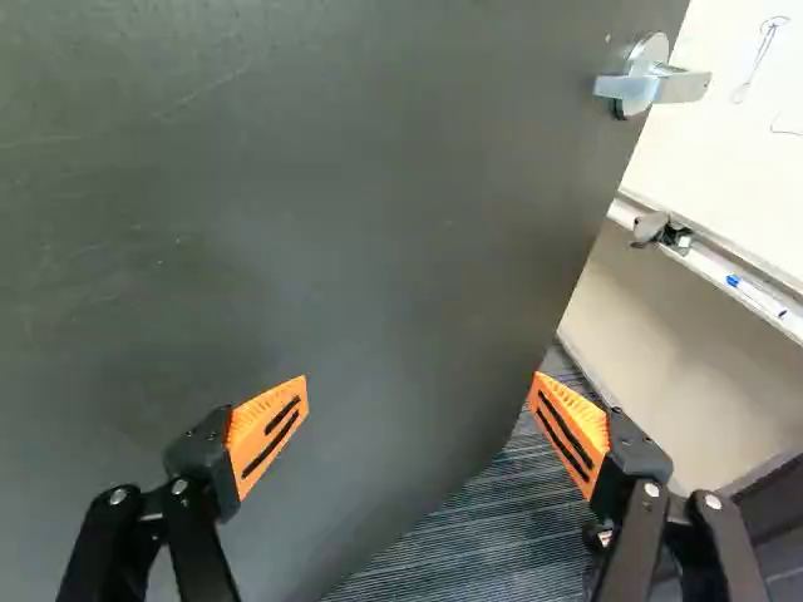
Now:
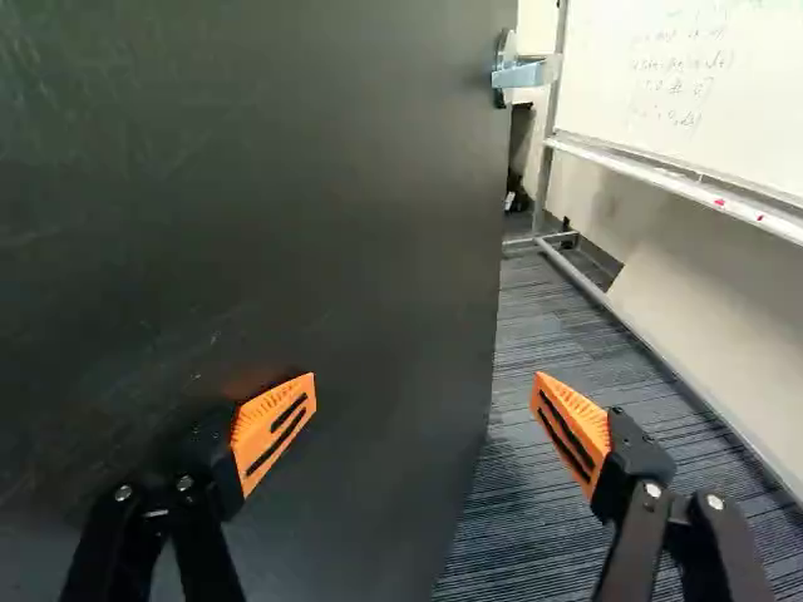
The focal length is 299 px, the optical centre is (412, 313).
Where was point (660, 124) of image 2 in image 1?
hidden
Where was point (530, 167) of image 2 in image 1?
hidden
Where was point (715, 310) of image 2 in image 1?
[588, 285]
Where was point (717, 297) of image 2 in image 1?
[590, 275]
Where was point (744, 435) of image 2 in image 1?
[597, 382]
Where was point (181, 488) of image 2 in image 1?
on the gripper
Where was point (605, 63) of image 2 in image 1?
hidden
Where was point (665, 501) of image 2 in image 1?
on the gripper
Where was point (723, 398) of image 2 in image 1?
[588, 355]
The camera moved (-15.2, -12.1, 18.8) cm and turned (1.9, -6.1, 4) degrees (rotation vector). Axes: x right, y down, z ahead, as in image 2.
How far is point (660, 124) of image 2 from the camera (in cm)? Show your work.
In image 1: hidden, so can't triangulate
Depth by eye ≈ 93.0 cm
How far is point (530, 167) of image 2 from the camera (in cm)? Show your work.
In image 1: hidden, so can't triangulate
Depth by eye ≈ 244.3 cm
